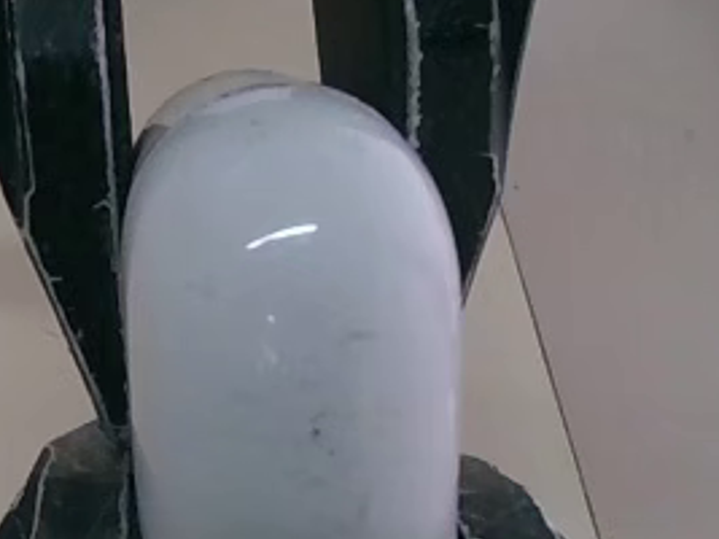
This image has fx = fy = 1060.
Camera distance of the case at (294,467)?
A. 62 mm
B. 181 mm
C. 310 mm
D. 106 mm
A
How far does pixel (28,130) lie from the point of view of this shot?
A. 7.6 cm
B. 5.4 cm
A
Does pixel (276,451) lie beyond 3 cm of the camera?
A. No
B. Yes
B
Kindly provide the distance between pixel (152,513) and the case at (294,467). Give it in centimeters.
1.1 cm
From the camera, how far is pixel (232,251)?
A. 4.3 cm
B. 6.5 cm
B
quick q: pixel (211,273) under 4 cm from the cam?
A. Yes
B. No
B
